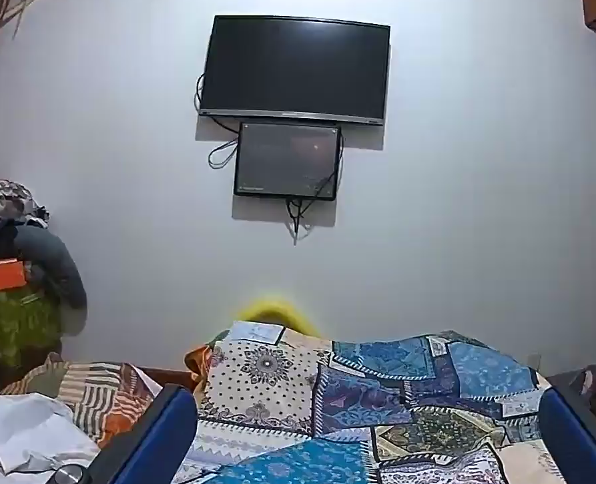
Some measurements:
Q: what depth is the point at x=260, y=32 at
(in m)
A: From where the picture was taken, the point at x=260, y=32 is about 1.54m away.
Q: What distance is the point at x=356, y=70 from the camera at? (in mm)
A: In this image, the depth of the point at x=356, y=70 is roughly 1545mm.
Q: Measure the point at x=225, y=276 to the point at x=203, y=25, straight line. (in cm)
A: The point at x=225, y=276 and the point at x=203, y=25 sit about 110cm from each other.
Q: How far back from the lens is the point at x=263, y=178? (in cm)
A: The distance between the lens and the point at x=263, y=178 is 158cm.
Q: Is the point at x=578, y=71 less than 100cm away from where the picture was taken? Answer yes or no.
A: No
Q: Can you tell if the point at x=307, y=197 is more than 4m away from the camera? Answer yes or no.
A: No
